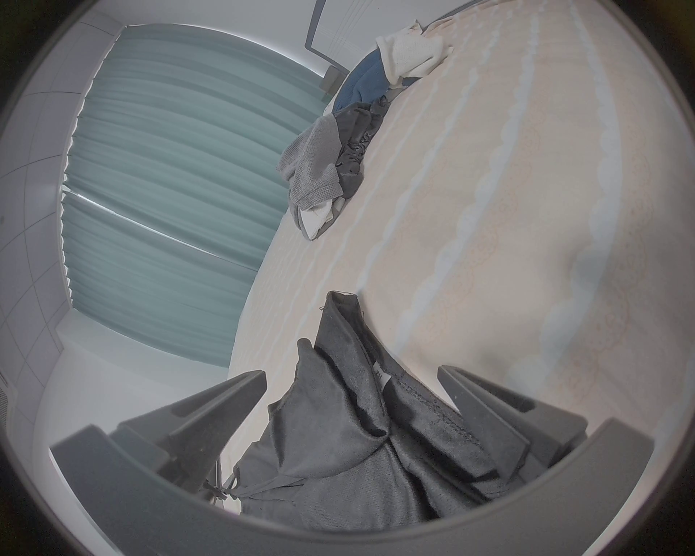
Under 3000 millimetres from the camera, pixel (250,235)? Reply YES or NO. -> YES
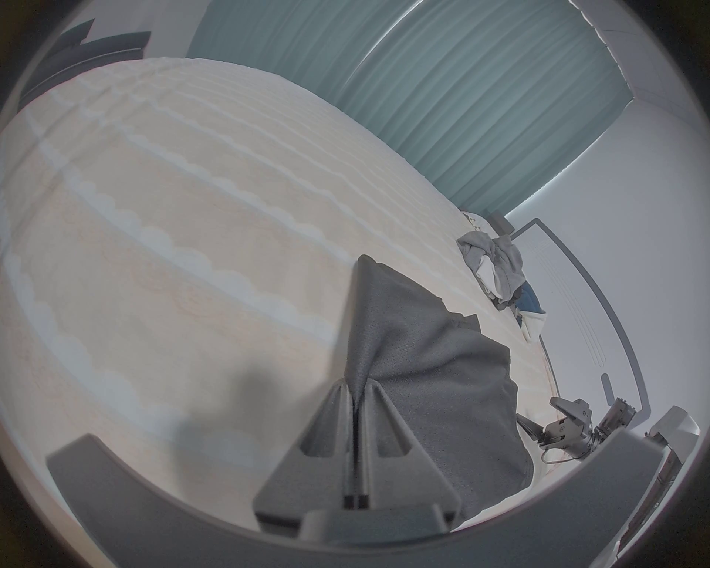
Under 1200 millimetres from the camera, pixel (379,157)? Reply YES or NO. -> YES
